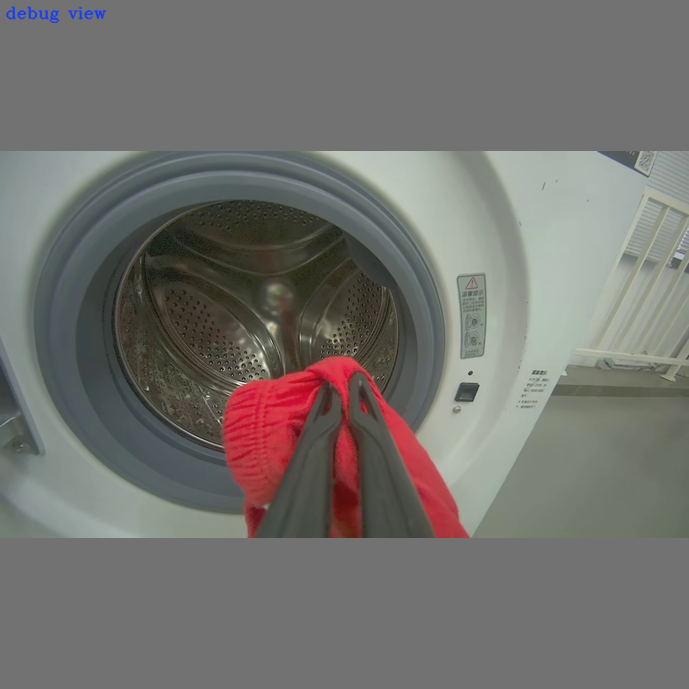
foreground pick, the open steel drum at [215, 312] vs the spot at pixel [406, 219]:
the spot at pixel [406, 219]
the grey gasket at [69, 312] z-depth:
17.3 cm
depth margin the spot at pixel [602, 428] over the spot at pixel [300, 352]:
56.4 cm
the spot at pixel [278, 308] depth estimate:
55.6 cm
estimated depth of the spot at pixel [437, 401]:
27.6 cm
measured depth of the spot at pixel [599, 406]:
136.4 cm
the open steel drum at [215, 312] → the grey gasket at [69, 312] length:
38.5 cm
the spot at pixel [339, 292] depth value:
55.7 cm
